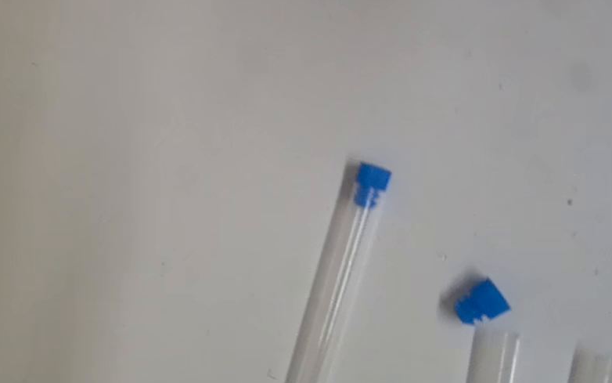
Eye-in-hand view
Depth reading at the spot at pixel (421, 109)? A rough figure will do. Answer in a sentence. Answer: The spot at pixel (421, 109) sits about 30 cm away.
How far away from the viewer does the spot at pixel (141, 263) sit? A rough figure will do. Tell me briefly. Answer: 32 cm.
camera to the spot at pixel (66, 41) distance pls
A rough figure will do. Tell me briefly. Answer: Roughly 35 cm from the viewpoint.
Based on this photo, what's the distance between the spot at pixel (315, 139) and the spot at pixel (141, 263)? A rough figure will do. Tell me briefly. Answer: 13 cm
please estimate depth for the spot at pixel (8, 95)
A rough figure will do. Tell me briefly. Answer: Close to 35 cm.
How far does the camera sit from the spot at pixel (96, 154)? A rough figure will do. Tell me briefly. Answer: 33 cm, roughly.
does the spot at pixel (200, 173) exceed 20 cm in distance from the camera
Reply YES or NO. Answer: YES.
